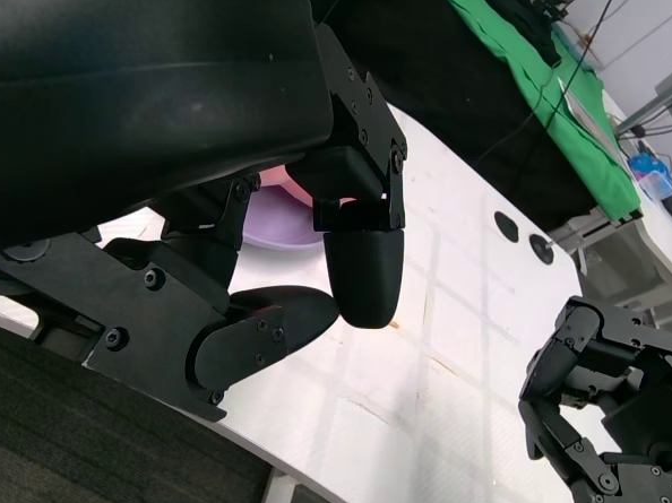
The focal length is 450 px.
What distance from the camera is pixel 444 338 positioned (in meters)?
0.472

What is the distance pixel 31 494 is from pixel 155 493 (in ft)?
0.660

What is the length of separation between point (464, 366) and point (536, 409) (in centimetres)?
23.2

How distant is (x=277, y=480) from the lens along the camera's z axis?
0.957m

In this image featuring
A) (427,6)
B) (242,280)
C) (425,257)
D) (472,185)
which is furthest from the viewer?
(427,6)

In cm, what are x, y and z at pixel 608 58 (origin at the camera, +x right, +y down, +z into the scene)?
(139.5, -99.3, 226.6)

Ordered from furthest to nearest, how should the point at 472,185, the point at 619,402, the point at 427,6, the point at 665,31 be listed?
the point at 665,31 > the point at 427,6 > the point at 472,185 > the point at 619,402

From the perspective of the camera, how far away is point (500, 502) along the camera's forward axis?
0.400 m

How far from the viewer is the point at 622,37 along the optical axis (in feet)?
7.220

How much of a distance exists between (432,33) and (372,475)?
35.98 inches

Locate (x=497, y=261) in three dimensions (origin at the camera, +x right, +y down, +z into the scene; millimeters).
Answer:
(231, 15, 639)

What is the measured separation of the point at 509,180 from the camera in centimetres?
112.6

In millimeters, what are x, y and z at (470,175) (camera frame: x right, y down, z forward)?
(222, -126, 740)

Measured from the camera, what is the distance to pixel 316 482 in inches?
12.03

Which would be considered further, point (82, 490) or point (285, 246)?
point (82, 490)

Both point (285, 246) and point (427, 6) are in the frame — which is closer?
point (285, 246)

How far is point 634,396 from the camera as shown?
249 millimetres

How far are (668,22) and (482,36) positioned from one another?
5.979ft

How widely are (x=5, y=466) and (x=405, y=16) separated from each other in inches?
44.14

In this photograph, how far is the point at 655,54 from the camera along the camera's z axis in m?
2.189

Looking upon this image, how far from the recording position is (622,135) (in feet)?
5.401

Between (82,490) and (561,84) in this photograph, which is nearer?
(82,490)

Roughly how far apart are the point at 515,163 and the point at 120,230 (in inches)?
39.47
